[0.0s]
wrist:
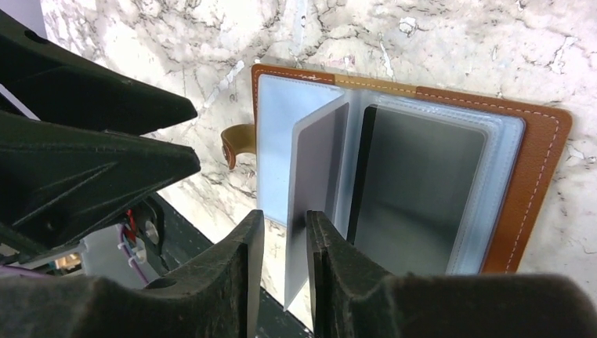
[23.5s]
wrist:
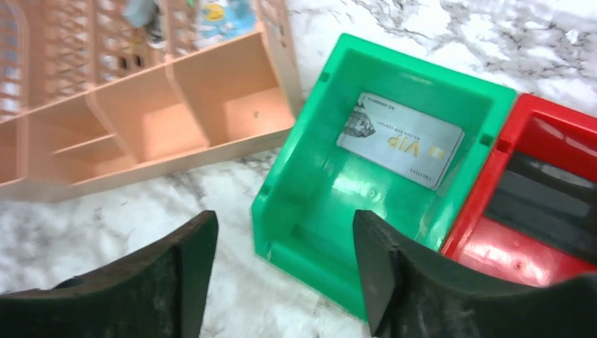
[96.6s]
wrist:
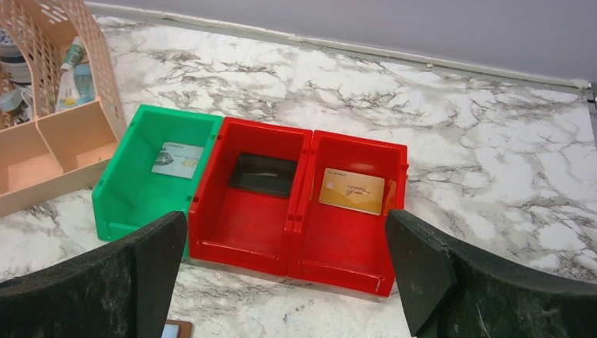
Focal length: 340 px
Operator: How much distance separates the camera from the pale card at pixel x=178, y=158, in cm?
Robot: 50.5 centimeters.
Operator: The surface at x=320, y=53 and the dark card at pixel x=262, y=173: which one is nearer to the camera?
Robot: The dark card at pixel x=262, y=173.
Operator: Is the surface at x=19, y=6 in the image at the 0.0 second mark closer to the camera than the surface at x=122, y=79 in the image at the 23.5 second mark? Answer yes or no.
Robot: No.
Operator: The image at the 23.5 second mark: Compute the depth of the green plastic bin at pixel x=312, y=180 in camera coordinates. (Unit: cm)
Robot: 28.9 centimeters.
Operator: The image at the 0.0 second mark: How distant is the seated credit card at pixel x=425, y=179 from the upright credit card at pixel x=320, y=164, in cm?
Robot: 4.8 centimeters.
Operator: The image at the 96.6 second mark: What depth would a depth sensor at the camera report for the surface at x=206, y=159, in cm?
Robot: 42.1 centimeters.
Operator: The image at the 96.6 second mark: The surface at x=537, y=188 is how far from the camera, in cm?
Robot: 47.9 centimeters.
